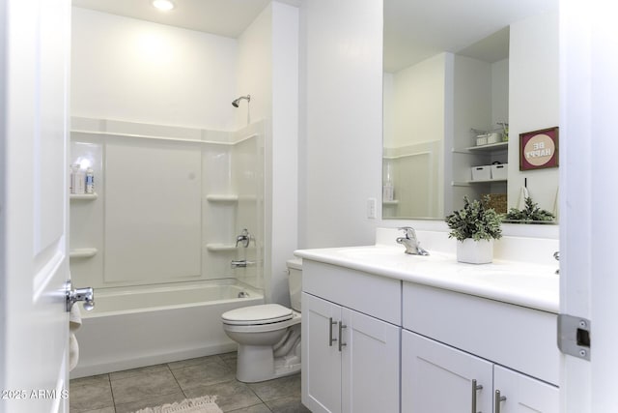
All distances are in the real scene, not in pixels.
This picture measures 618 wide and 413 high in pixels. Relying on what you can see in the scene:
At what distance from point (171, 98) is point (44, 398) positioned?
11.2 ft

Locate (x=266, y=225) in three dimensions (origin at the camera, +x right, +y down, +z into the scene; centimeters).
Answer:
(-34, 15, 308)

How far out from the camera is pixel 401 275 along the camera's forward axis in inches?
52.8

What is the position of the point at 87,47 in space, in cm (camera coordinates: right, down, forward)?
(-185, -132, 322)

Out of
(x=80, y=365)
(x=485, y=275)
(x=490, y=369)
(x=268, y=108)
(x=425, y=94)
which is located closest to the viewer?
(x=490, y=369)

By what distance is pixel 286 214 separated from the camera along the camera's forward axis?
310cm

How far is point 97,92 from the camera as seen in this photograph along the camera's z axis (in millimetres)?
3264

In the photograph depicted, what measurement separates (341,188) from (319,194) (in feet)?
0.92

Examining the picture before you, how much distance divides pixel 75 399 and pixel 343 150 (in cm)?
218

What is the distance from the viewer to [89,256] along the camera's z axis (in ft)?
10.4

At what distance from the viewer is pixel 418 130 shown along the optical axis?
2.11 meters

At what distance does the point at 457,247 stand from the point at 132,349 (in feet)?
7.48

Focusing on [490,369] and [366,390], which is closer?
[490,369]

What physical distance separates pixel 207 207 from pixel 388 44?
88.1 inches

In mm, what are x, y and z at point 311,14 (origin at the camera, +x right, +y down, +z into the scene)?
(18, -1446, 2918)

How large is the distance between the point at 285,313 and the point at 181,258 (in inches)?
56.9

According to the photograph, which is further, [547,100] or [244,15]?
[244,15]

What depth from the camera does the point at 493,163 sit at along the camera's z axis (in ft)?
5.62

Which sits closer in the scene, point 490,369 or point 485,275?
point 490,369

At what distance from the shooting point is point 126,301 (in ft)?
10.6

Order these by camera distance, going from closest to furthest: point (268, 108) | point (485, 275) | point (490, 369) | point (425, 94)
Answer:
point (490, 369), point (485, 275), point (425, 94), point (268, 108)

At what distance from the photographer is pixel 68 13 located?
84 cm

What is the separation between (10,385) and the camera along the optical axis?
12.2 inches
